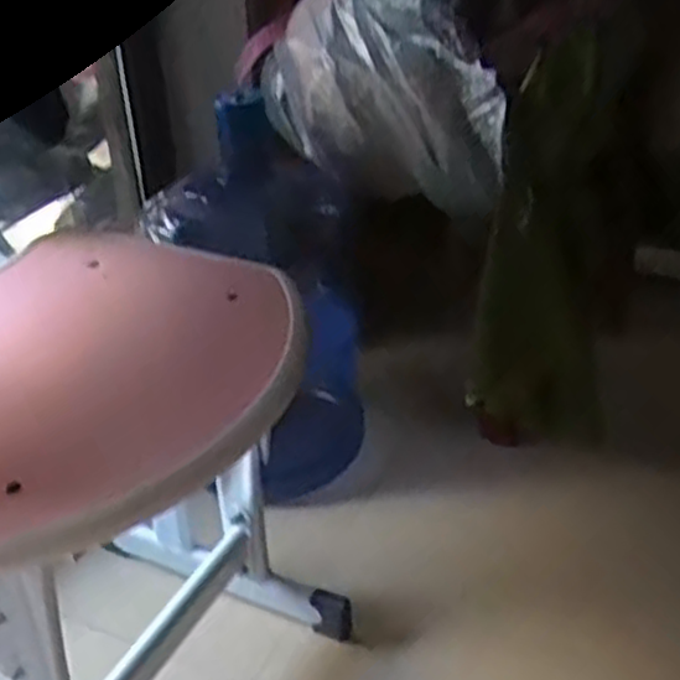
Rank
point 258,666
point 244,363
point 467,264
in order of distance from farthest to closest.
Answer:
point 467,264 → point 258,666 → point 244,363

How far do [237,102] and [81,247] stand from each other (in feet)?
0.836

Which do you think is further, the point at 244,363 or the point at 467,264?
the point at 467,264

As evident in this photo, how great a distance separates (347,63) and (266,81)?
0.179 metres

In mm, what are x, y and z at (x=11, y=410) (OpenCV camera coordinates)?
(-301, 65, 801)

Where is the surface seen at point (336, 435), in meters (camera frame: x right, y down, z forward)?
(-0.006, 0.142, 1.325)

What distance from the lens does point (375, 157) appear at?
0.981 m

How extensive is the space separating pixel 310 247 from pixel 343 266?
5.1 centimetres

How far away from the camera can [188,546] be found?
0.996 metres

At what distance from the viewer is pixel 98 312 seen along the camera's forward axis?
792 mm

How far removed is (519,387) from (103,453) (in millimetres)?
573

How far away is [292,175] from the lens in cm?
111.0

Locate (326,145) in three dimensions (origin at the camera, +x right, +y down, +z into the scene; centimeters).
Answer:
(-1.6, -21.9, 101.3)

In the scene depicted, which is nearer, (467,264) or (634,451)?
(467,264)

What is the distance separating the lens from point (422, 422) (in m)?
1.259

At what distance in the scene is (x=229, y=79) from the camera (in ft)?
3.896

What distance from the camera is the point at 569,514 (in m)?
1.235

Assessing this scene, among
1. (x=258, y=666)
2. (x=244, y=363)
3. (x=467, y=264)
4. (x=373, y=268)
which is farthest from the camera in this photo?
(x=373, y=268)

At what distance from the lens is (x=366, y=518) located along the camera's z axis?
1349mm

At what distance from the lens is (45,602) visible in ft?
1.939

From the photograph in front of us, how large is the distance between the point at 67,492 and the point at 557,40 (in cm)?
66.3

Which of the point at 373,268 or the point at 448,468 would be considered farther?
the point at 448,468

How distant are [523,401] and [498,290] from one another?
0.200 metres
